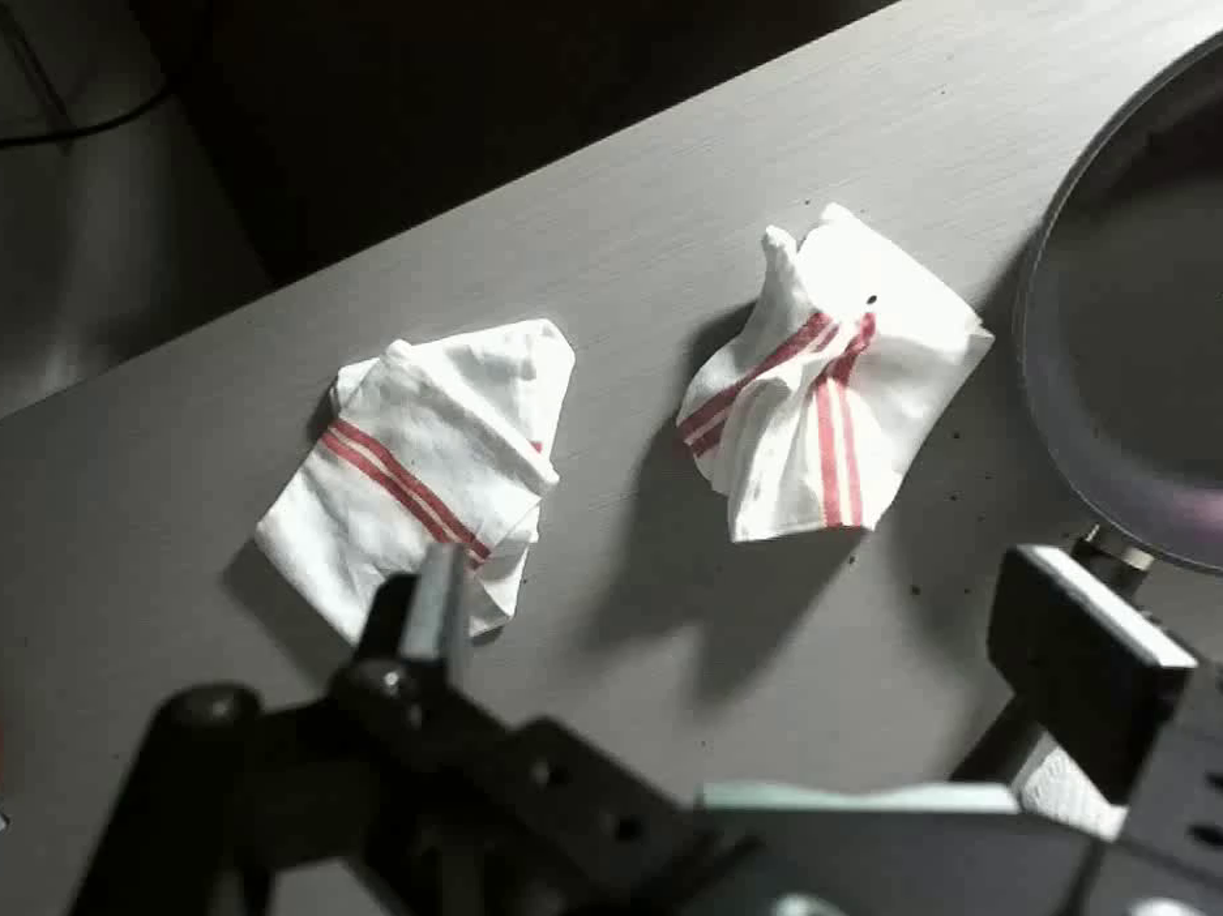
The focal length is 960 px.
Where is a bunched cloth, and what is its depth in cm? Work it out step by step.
Pixel: (826, 398)
Endpoints: (728, 525), (902, 249)
Span in the image = √((902 − 728)² + (525 − 249)²) = 326 px
Actual span ≈ 19.2 cm
Depth = focal length × actual span / span in the image = 960 × 19.2 / 326 = 56.5 cm
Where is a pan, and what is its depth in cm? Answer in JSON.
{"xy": [1194, 325], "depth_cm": 55.1}
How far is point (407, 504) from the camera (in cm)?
65.3
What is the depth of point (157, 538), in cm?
72.3
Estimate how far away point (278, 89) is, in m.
1.506
